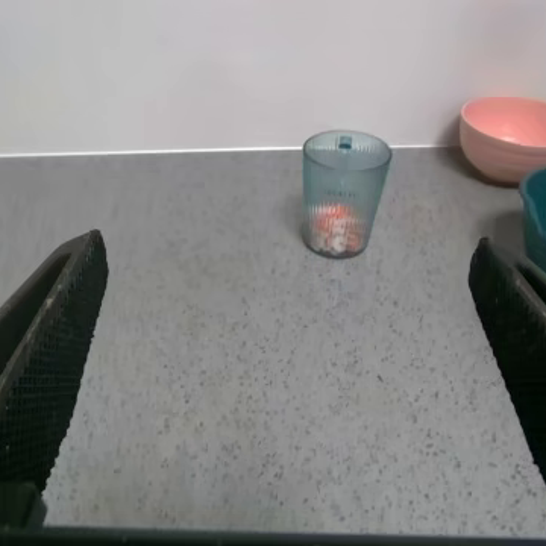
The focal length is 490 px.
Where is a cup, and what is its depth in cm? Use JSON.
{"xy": [346, 193], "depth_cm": 45.4}
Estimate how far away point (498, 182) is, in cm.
62.6
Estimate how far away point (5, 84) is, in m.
0.638
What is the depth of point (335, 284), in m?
0.485
